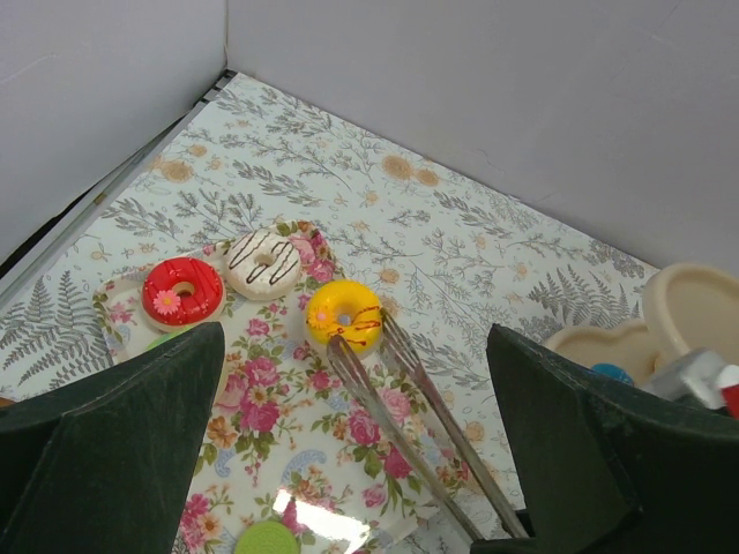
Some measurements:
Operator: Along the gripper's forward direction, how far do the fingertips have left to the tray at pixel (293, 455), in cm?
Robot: 4.1 cm
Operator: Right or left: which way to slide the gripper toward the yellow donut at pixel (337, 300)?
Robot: left
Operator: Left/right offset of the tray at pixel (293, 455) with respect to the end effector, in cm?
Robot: left: 5.2 cm
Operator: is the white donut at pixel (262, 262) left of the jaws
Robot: yes
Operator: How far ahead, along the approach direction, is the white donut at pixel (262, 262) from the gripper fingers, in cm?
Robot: 19.2 cm
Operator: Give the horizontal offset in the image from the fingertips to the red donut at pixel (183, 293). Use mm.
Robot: left: 146 mm
